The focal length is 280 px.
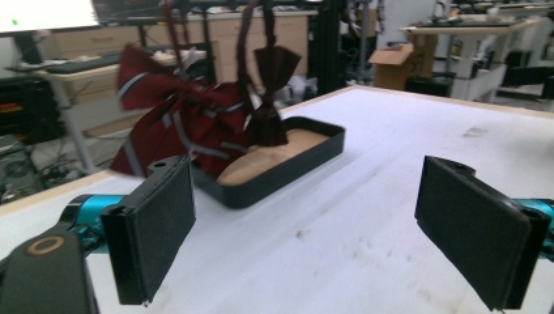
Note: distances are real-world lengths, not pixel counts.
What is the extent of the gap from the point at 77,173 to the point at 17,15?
2.729 feet

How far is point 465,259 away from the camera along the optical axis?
7.6cm

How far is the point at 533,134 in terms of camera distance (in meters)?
0.416

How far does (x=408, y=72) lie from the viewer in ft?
6.964

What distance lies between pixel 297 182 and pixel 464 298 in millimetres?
184

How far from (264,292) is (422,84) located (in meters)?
2.190

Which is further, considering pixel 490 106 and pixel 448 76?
pixel 448 76

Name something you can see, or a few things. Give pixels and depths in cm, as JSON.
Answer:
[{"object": "tray", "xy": [314, 153], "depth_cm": 34.1}]

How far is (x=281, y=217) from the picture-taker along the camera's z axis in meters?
0.270

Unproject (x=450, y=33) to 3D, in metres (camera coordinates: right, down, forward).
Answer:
(1.027, -0.734, 1.672)

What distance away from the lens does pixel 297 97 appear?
2494 mm

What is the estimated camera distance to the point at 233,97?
27.9cm

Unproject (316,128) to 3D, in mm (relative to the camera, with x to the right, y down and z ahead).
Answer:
(59, -42, 423)

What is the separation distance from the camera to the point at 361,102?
0.593 m

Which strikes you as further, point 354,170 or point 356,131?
point 356,131

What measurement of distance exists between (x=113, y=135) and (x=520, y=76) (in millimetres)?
2503

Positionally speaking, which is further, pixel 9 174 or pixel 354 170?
pixel 9 174

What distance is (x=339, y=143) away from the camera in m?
0.375
